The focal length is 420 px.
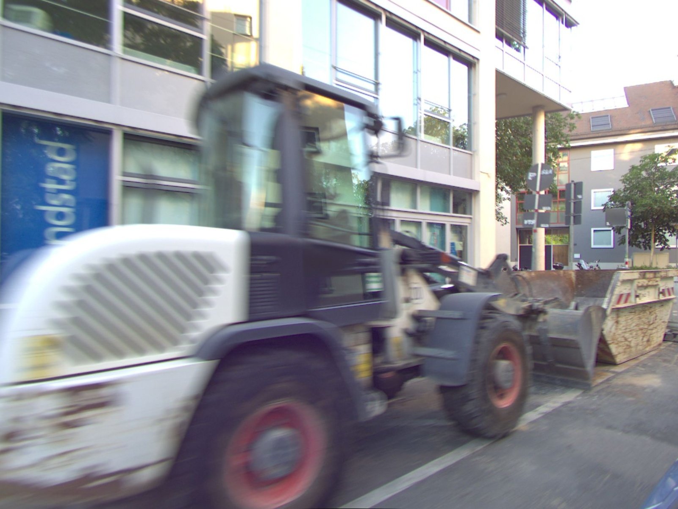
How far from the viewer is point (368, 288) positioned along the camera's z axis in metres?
3.92

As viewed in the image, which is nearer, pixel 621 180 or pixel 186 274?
pixel 186 274

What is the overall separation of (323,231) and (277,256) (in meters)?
0.60

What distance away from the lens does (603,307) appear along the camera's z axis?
4.81 m

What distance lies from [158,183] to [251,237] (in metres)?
0.89

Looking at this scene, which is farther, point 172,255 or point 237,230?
point 237,230

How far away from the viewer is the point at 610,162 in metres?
34.6

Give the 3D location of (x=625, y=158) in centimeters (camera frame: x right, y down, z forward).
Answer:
(2154, -693, 3095)

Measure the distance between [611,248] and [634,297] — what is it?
3036 cm

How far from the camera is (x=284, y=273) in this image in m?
2.40

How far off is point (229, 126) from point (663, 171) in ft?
103

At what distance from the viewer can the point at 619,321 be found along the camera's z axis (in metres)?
5.62

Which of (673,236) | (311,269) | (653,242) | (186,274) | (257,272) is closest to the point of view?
(186,274)

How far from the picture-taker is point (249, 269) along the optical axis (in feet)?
7.45

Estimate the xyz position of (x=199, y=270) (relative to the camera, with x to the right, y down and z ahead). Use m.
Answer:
(-0.69, 0.08, 2.11)

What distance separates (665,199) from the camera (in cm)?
2330

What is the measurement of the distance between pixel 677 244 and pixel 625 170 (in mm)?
6272

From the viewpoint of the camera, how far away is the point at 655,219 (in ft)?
81.4

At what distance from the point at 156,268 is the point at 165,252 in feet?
0.32

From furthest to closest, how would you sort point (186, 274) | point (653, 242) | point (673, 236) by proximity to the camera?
1. point (673, 236)
2. point (653, 242)
3. point (186, 274)

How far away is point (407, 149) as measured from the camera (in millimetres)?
2927

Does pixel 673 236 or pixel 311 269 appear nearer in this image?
pixel 311 269

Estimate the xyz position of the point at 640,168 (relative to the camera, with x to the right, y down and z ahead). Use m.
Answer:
(18.28, -5.04, 24.87)
